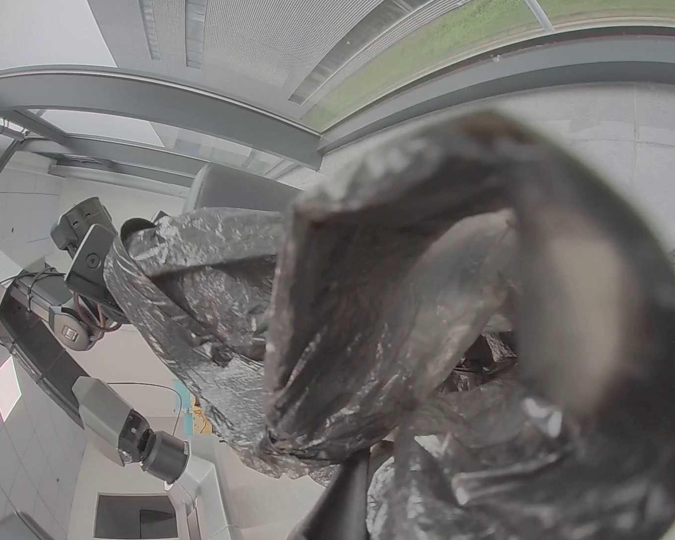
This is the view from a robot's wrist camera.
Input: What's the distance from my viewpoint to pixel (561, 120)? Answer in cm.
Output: 31.5
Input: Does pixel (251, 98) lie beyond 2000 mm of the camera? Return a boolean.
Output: False
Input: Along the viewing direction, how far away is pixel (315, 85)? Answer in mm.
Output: 789
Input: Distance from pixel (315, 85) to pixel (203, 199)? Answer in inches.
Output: 26.8
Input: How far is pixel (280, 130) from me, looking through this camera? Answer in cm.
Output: 110.0
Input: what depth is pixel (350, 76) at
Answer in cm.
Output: 69.0
